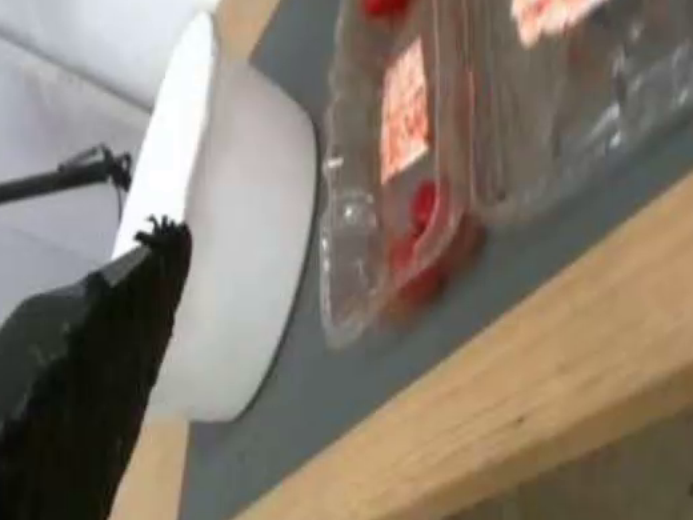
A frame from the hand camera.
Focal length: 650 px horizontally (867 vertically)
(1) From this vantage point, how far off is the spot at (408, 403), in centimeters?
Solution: Around 31.3 centimeters
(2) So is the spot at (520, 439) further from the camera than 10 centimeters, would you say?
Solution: Yep
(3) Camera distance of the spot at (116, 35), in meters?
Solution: Around 1.067 meters
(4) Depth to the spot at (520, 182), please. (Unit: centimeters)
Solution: Around 25.9 centimeters
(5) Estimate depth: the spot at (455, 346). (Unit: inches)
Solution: Around 11.4 inches
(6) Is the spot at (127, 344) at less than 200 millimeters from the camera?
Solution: Yep
